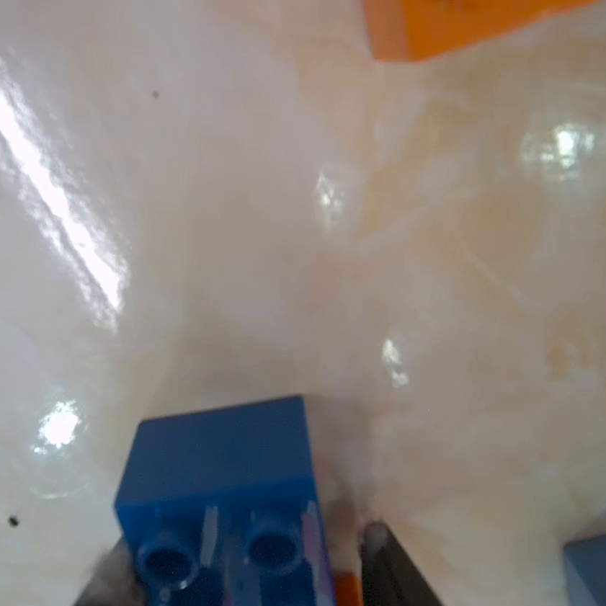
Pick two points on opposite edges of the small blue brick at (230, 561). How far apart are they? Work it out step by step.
Physical size ≈ 2.9 cm
Edge pixels: (138, 577), (325, 546)
Size in the image = sqrt((325 - 138)^2 + (577 - 546)^2) = 190 px
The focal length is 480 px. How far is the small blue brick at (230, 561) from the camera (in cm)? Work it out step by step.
Depth = focal length * physical size / size in the image = 480 * 2.9 / 190 = 7.3 cm
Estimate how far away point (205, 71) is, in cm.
7.1
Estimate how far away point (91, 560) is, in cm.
10.6
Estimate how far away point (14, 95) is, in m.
0.072
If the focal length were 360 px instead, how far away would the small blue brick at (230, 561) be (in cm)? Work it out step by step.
Depth = focal length * physical size / size in the image = 360 * 2.9 / 190 = 5.5 cm
